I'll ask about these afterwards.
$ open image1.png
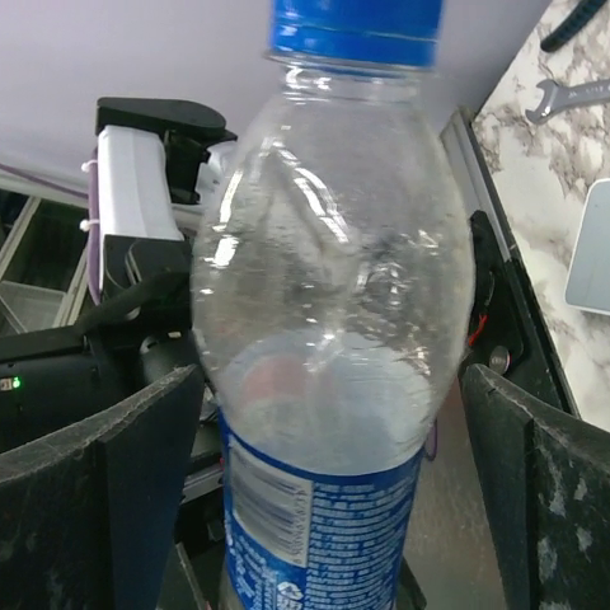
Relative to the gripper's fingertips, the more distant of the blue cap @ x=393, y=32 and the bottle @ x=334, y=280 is the blue cap.
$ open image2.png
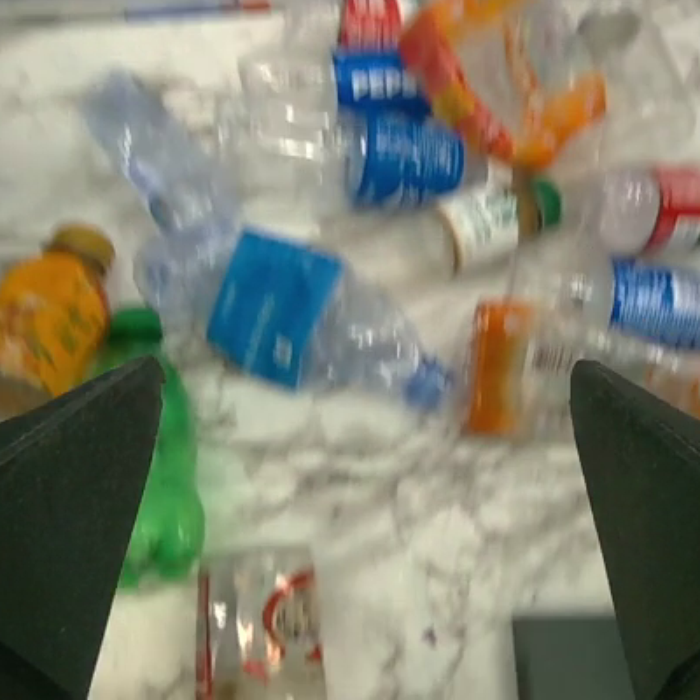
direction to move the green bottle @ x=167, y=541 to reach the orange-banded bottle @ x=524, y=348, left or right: right
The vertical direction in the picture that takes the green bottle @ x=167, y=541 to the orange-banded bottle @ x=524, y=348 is up.
